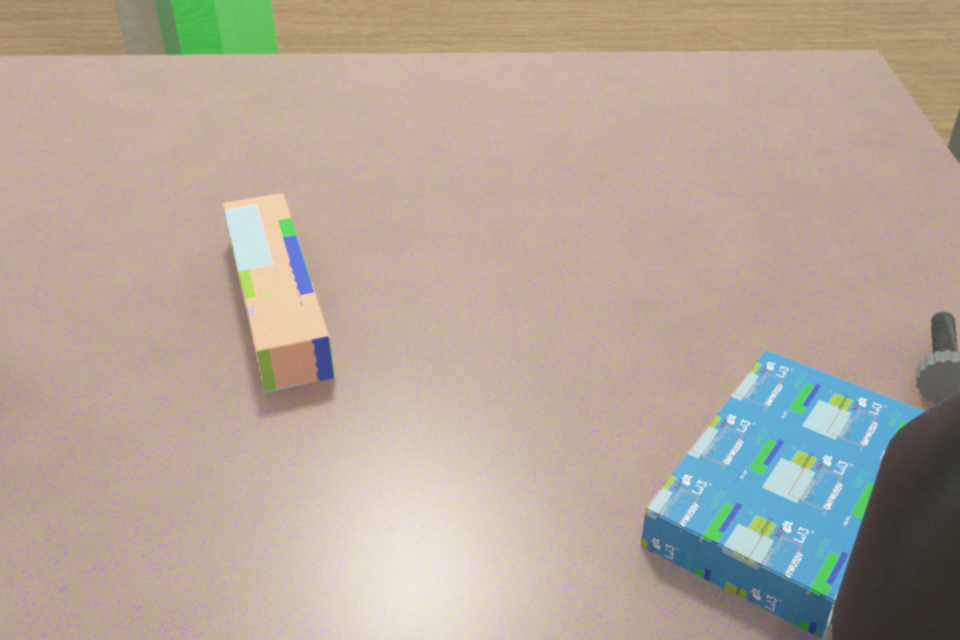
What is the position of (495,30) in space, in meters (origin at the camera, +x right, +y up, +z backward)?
(0.043, 0.813, -2.871)

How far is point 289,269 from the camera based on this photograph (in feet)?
2.44

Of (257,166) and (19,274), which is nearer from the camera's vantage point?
(19,274)

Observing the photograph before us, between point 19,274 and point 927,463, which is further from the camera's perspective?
point 19,274

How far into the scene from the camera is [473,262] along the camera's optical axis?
816 mm

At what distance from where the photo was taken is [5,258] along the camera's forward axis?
0.83 meters

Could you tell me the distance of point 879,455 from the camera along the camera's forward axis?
0.60 metres

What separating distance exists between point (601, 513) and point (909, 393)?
240mm

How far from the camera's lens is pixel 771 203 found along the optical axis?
0.88m

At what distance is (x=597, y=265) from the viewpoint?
0.81m

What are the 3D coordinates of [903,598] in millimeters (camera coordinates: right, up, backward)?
(128, -84, -309)

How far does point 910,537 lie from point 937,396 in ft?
1.37

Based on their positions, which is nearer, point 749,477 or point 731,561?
point 731,561

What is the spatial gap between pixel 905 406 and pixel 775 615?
0.552 feet

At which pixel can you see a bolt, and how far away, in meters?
(943,362), 0.660 meters

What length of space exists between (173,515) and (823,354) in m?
0.45

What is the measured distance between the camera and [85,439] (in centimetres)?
66.4

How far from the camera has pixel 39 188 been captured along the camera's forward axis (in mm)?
913
